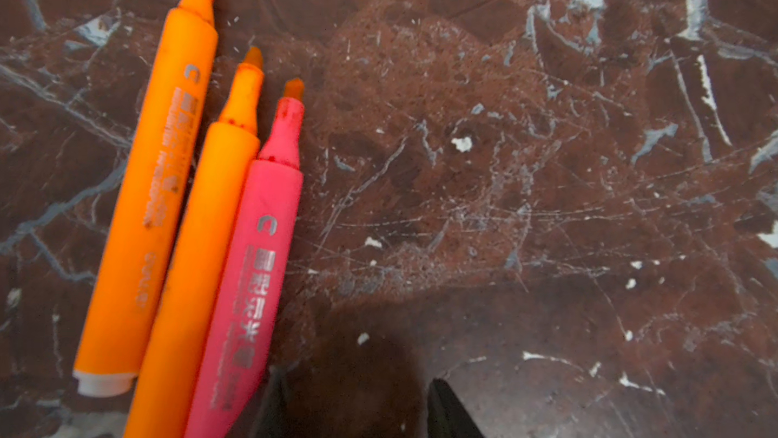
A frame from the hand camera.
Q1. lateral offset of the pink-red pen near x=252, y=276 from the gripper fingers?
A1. left by 2.5cm

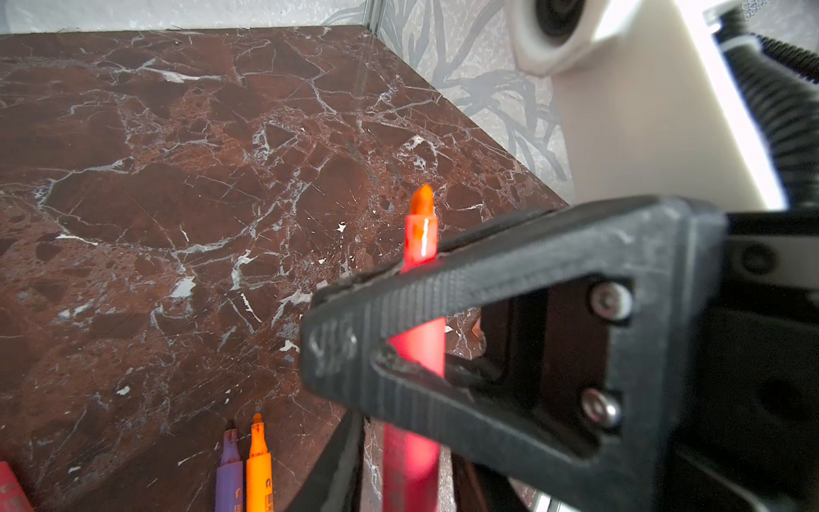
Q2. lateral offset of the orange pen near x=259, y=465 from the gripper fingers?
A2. left by 10.0cm

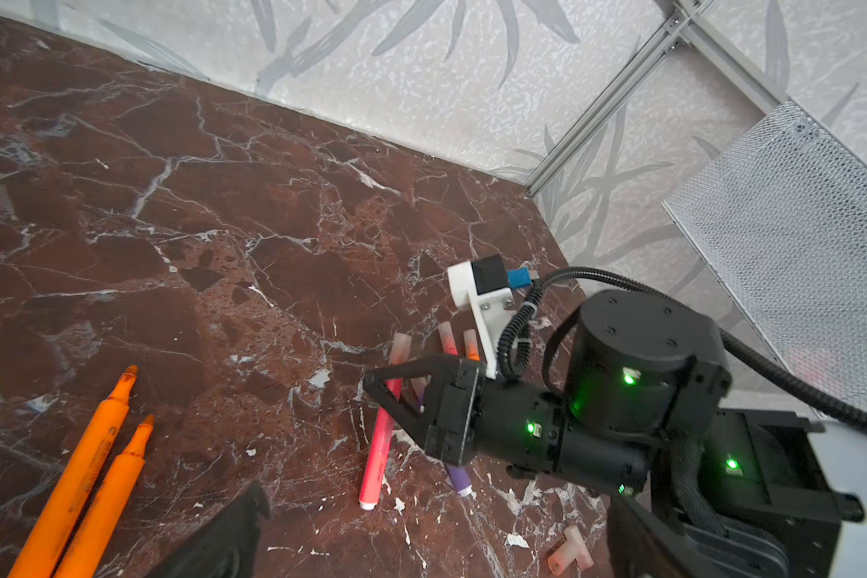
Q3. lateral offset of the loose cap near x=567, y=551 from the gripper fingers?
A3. right by 14.0cm

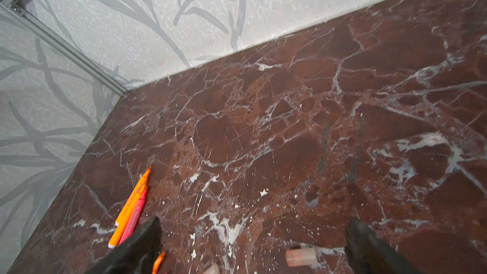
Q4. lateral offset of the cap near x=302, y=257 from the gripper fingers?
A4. right by 6.3cm

